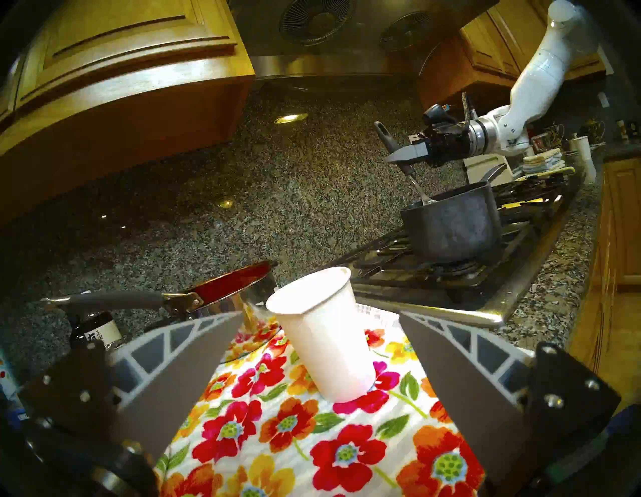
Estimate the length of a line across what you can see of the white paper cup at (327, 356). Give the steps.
Actual size ≈ 12.8 cm
Endpoints: (305, 276), (340, 402)
Size in pixels = √((340 − 305)² + (402 − 276)²) = 131 px
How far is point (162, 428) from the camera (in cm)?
6.1
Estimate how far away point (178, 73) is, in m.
0.353
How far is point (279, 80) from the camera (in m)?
0.692
